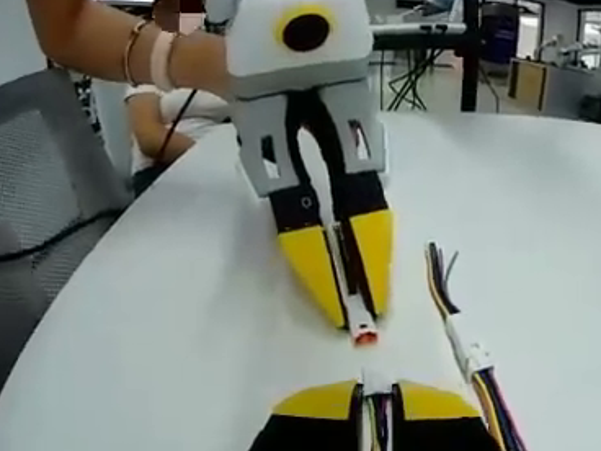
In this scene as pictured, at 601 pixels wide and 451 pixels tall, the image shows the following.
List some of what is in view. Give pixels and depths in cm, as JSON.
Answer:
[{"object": "orange-ended connector", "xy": [361, 319], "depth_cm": 15.1}]

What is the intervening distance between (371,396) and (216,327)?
0.087m

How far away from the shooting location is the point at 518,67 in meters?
3.776

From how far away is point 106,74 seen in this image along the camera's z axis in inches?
11.06

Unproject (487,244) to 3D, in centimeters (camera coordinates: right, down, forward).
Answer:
(11.8, 1.2, 19.6)

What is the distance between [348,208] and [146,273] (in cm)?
14.4

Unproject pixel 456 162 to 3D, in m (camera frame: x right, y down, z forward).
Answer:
(0.156, -0.065, 0.319)

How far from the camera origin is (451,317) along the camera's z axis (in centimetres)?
14.5

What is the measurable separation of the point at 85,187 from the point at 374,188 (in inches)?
11.15

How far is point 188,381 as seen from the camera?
13.9 cm

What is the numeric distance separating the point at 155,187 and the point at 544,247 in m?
0.364

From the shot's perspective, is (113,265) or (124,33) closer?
(113,265)

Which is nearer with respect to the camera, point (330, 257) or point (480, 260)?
point (330, 257)

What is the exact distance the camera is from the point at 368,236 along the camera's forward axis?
157 millimetres

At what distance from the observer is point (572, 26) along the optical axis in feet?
12.809

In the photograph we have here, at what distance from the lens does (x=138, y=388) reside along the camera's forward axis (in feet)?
0.445

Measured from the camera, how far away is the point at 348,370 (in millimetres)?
136

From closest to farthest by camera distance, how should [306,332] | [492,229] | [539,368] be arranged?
[539,368], [306,332], [492,229]
